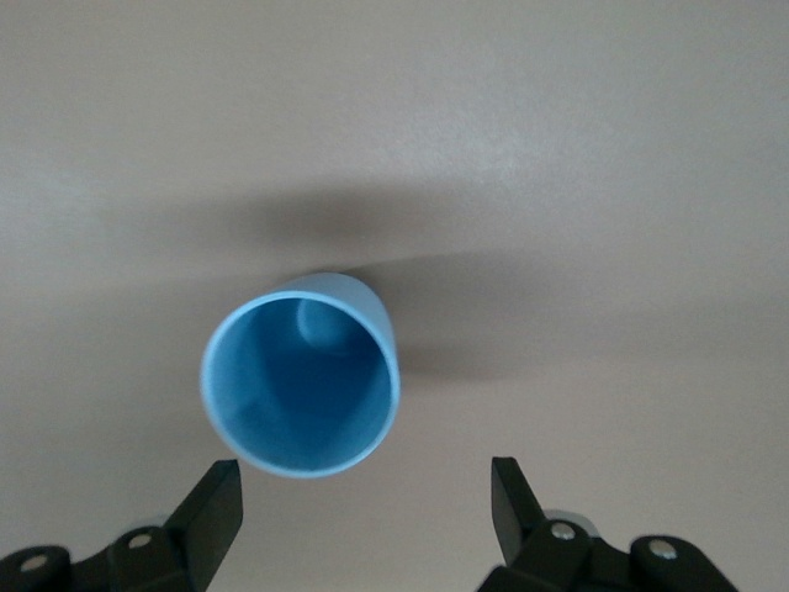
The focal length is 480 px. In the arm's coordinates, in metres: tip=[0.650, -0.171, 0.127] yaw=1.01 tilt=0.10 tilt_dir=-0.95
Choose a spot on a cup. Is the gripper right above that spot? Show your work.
Cup: at (303, 389)
Spot straight below the gripper: (373, 425)
Offset right in the picture ≈ -0.044 m
Offset up in the picture ≈ -0.010 m (measured parallel to the ground, though from here the point appears above the landing spot)
Picture right, in the arm's axes = (cos(yaw), sin(yaw)) = (cos(1.01), sin(1.01)) = (0.532, 0.847)
Picture up, in the arm's axes = (-sin(yaw), cos(yaw)) = (-0.847, 0.532)
Move = offset right × picture right + offset up × picture up = -0.044 × (0.532, 0.847) + (-0.010) × (-0.847, 0.532) = (-0.015, -0.043) m
Goal = tip + move = (0.650, -0.171) + (-0.015, -0.043) = (0.635, -0.214) m
Length of the move = √((-0.015)² + (-0.043)²) = 0.046 m
Lined up (within 0.02 m)? 0.046 ≥ 0.02, so no
